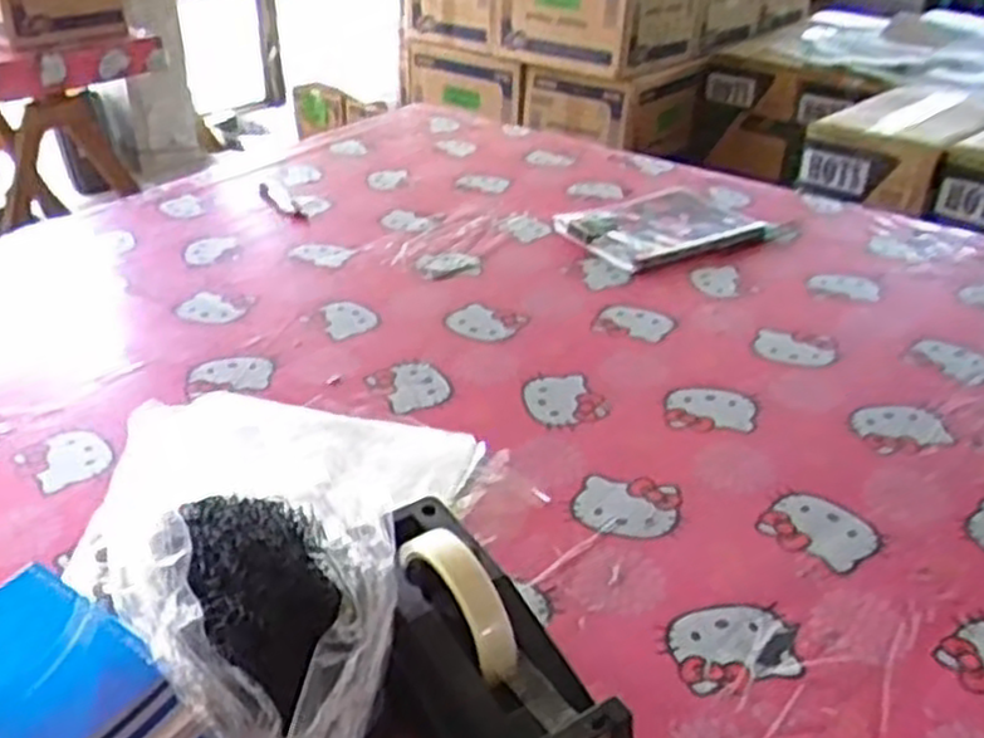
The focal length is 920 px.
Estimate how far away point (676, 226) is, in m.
1.144
